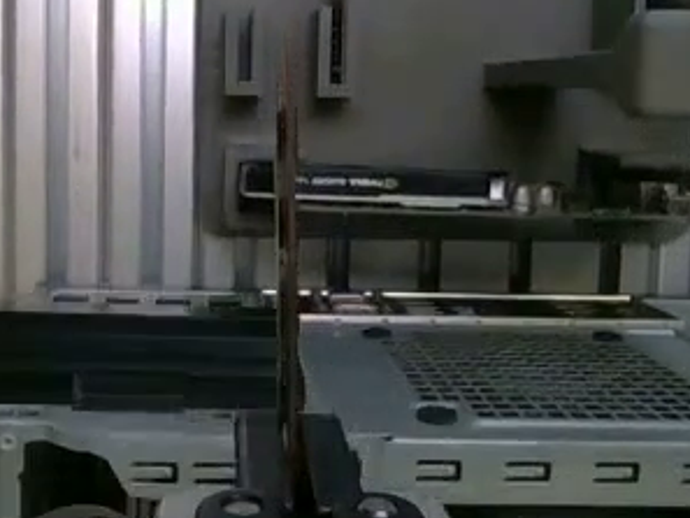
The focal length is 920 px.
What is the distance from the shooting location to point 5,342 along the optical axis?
238 millimetres

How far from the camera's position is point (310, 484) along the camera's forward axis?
137 mm

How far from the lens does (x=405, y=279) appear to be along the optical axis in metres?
0.401

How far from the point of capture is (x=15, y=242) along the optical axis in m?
0.371

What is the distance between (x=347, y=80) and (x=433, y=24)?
0.050 meters

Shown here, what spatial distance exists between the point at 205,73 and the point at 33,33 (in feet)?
0.239

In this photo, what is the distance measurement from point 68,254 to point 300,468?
25.7 cm

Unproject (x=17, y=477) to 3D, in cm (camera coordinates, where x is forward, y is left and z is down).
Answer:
(22.2, 8.1, 5.4)

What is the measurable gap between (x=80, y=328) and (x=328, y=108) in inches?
6.59

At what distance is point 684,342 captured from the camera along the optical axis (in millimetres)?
342

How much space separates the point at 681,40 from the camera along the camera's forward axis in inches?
9.96

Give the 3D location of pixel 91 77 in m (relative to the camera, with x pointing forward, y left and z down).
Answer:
(0.366, 0.104, -0.075)

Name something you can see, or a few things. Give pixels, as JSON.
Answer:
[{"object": "ram", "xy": [286, 254]}]

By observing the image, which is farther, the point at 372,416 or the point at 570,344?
the point at 570,344

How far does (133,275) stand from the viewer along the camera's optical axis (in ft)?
1.251

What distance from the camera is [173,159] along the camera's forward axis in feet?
1.233

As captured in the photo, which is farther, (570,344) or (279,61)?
(279,61)

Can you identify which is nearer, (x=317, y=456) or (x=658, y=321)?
(x=317, y=456)
